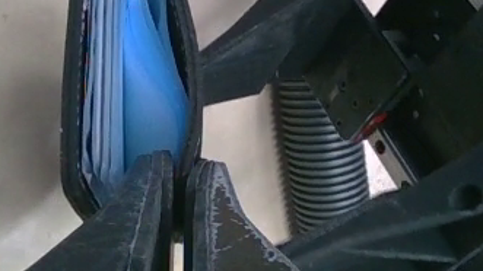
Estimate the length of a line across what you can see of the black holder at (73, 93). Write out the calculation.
Actual size ≈ 3.2 cm
Edge pixels: (64, 67), (196, 67)
Size in the image = 196 - 64 = 132 px
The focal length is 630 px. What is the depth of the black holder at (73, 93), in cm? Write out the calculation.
Distance = focal length × actual size / size in the image = 630 × 3.2 / 132 = 15.3 cm
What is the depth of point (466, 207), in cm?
19.3
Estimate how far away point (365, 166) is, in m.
0.366
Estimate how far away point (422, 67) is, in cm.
23.5
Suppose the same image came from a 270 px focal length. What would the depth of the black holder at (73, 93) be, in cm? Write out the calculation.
Distance = focal length × actual size / size in the image = 270 × 3.2 / 132 = 6.5 cm
